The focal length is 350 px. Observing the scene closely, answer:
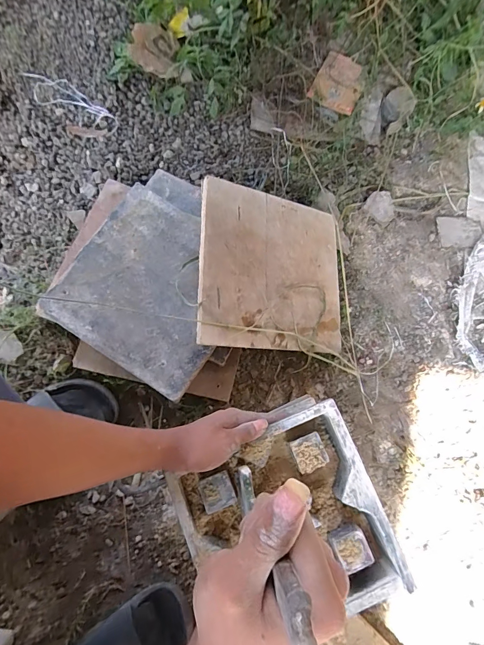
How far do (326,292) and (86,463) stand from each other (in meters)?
0.431

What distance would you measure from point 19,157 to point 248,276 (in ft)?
1.535

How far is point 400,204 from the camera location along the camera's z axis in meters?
0.647

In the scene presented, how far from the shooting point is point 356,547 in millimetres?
413

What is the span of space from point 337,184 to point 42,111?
546mm

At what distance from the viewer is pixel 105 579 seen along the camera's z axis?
51.6 cm

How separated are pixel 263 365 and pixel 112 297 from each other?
10.18 inches

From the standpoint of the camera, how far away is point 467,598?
0.530 m

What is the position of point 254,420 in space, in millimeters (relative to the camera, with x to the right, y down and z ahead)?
(15, 121, 440)

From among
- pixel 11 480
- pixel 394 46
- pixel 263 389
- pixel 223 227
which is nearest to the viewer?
pixel 11 480

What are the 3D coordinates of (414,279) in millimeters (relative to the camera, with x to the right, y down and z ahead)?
(306, -77, 629)

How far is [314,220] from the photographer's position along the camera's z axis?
0.594 m

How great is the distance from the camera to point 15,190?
612 mm

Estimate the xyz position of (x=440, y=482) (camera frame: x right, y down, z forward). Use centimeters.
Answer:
(31.2, 25.2, 55.8)

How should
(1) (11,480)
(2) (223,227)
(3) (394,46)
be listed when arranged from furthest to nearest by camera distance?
(3) (394,46) → (2) (223,227) → (1) (11,480)

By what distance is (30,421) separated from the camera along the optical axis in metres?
0.263

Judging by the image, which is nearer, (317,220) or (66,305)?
(66,305)

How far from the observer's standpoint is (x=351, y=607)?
0.401 meters

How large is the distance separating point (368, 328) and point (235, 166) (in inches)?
14.78

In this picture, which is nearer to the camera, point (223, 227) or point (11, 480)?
point (11, 480)

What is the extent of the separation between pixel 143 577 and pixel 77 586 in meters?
0.093

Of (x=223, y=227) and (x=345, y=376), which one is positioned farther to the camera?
(x=345, y=376)

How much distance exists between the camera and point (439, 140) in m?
0.680
